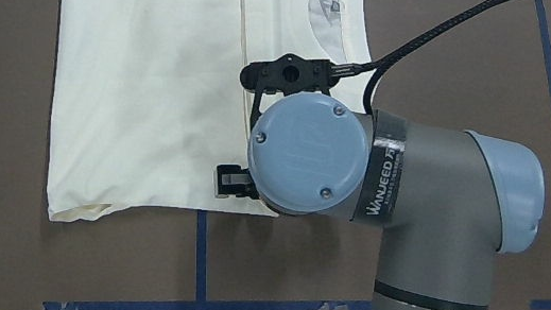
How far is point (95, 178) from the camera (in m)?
0.78
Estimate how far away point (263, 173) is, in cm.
47.7
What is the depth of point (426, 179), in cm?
48.5
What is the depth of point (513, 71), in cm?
85.4
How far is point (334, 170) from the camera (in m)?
0.47
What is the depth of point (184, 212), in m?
0.79
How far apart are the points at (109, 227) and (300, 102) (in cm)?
38.4
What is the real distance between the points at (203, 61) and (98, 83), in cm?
12.0
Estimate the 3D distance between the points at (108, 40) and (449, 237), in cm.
47.4
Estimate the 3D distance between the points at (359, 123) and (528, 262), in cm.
41.7
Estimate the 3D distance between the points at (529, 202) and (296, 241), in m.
0.34
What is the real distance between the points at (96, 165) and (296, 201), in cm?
35.9
